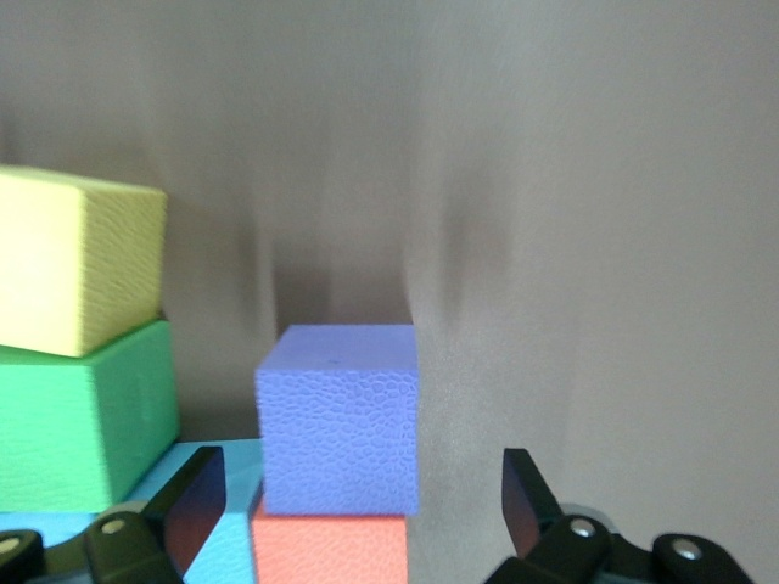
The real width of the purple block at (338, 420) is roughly 54 millimeters.
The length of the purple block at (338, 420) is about 81 millimeters.
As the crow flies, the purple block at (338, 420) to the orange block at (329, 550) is 53 millimeters.
